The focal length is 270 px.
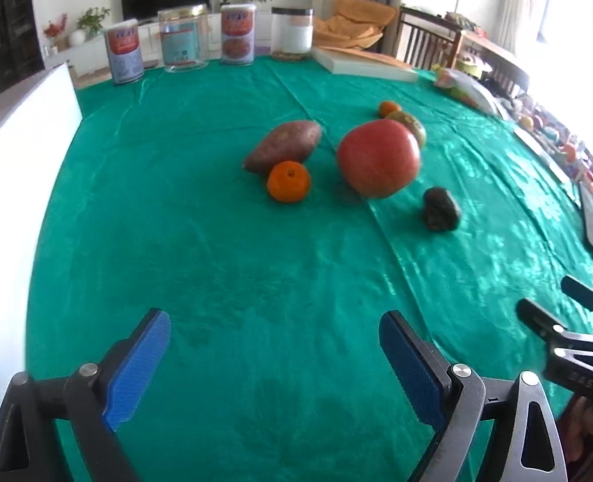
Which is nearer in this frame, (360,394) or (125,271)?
(360,394)

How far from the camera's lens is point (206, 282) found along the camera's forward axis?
0.164 m

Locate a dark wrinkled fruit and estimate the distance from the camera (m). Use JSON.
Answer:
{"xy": [440, 209], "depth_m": 0.200}

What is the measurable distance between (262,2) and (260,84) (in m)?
2.608

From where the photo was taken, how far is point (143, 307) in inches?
5.79

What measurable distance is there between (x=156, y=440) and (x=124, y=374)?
0.075 meters

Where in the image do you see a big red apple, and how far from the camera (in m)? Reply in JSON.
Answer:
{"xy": [379, 160], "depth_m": 0.186}

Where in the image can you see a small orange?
[388, 109]

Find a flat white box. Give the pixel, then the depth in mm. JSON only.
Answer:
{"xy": [366, 64], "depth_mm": 438}

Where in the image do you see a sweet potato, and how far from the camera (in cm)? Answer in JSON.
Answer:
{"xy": [284, 146], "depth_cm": 21.2}

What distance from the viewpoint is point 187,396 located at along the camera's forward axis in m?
0.121

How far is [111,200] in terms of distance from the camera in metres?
0.196

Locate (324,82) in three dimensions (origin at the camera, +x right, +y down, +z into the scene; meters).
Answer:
(0.051, -0.259, 0.397)

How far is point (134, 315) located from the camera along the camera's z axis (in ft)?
0.469

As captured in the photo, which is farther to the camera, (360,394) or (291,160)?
(291,160)

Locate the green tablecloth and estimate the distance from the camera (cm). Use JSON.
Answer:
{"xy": [232, 280], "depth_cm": 16.8}

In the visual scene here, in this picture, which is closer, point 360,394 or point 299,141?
point 360,394

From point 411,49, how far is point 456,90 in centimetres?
194.3

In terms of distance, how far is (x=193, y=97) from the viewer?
326 mm

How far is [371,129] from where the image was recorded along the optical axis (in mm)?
188

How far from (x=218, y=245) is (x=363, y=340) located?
11.4 cm

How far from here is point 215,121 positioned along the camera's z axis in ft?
0.934

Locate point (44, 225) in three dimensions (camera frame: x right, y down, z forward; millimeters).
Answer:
(-227, -13, 169)
